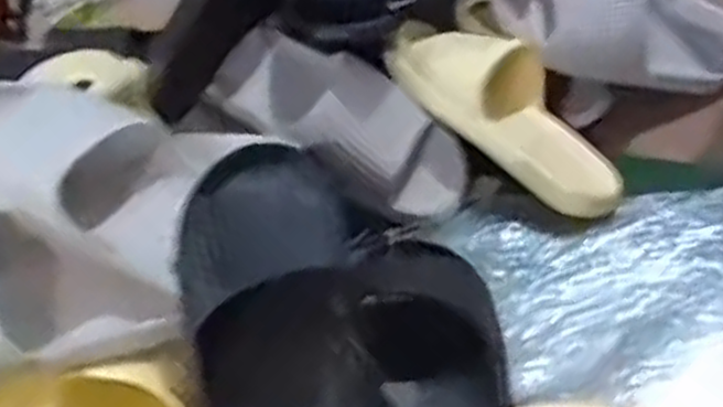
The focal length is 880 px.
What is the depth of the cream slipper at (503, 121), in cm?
77.4
